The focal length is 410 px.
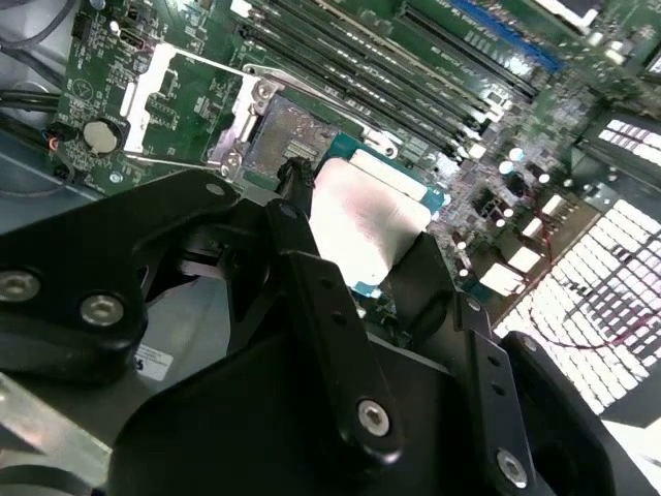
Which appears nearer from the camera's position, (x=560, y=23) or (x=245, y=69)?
(x=560, y=23)

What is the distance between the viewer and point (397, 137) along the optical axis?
25.0cm

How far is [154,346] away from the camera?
0.204 metres

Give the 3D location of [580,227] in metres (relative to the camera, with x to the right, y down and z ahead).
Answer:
(0.149, -0.010, 0.239)

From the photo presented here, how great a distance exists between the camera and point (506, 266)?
26.0cm

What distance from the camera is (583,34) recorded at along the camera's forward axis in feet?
0.528

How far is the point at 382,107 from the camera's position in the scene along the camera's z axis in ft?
0.790

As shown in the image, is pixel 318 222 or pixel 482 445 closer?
pixel 482 445

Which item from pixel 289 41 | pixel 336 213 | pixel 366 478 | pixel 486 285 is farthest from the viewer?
pixel 486 285

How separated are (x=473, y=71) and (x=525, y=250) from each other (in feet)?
0.366

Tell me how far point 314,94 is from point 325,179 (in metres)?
0.115

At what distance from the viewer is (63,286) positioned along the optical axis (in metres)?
0.063

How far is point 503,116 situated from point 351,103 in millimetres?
90

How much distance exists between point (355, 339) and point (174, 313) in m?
0.178

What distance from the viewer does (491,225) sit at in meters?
0.276

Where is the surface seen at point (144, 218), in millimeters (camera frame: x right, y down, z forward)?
(-39, -5, 86)

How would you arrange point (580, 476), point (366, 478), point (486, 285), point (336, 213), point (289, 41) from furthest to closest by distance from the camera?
1. point (486, 285)
2. point (289, 41)
3. point (336, 213)
4. point (580, 476)
5. point (366, 478)

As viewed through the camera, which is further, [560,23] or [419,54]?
[419,54]

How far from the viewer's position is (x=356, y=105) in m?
0.241

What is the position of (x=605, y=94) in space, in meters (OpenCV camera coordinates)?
(0.150, -0.081, 0.219)

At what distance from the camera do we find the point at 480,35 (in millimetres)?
220

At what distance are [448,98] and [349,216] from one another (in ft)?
0.424

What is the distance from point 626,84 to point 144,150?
26.2cm
